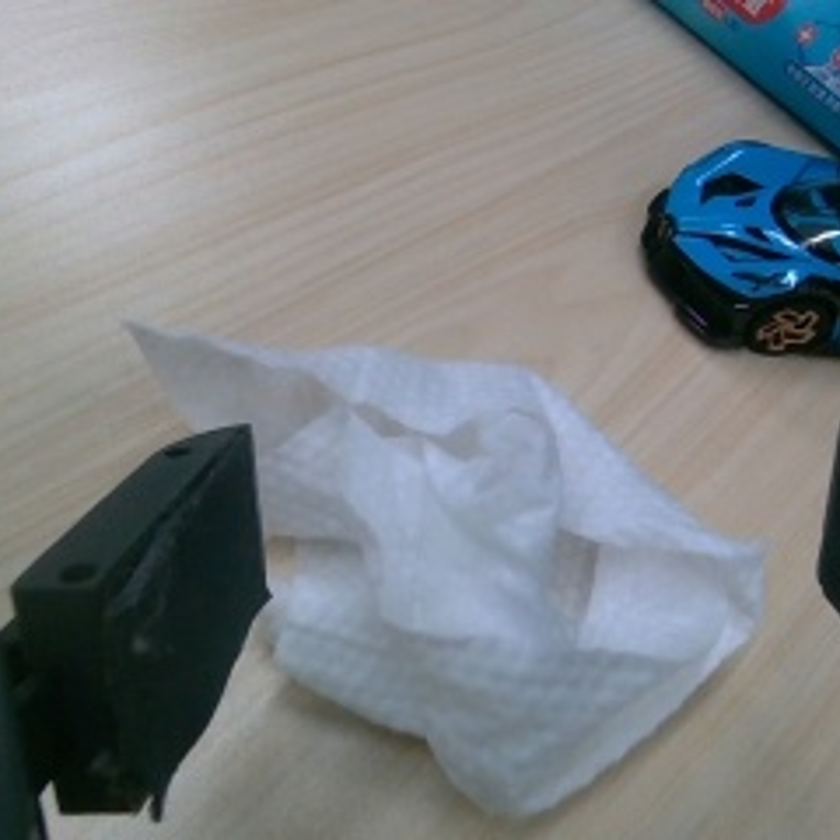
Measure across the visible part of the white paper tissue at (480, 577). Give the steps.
Actual size ≈ 11.9 cm
Endpoints: (159, 329), (663, 719)
Size in the image = √((663 - 159)² + (719 - 329)²) = 637 px
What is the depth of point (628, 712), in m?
0.131
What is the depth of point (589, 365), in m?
0.202
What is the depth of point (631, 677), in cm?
12.2
